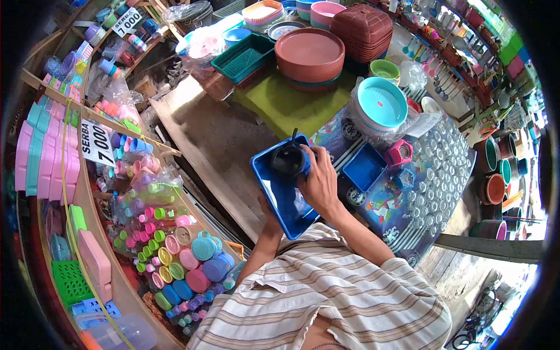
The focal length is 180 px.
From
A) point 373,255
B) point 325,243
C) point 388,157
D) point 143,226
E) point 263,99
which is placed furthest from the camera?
point 263,99

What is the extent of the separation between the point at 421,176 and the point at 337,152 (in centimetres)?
59.8

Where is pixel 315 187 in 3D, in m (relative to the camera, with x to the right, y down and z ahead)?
(0.080, 0.037, 0.382)

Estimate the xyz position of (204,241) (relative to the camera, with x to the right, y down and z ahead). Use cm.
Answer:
(-31.2, 29.9, 67.4)

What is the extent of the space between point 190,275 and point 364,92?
125.1cm

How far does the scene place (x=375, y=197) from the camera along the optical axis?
891 mm

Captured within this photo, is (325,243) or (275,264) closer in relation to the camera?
(275,264)

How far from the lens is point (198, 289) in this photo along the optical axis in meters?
0.61

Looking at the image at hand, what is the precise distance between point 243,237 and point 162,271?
67.7cm

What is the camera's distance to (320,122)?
1.00 m

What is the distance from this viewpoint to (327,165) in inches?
15.38

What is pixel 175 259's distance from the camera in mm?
709

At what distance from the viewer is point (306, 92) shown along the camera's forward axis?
41.33 inches

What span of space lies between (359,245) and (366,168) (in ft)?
2.02

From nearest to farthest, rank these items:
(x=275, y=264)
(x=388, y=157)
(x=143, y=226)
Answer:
(x=275, y=264)
(x=143, y=226)
(x=388, y=157)

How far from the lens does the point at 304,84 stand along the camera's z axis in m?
1.07

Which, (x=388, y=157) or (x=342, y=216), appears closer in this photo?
(x=342, y=216)

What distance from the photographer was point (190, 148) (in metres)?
1.52

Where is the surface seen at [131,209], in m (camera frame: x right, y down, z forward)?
(-0.754, 0.203, 0.677)

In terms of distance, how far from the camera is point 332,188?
39.2 cm

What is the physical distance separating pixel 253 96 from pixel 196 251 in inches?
37.85

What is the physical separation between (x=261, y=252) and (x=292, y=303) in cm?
19.9

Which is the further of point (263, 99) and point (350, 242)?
point (263, 99)
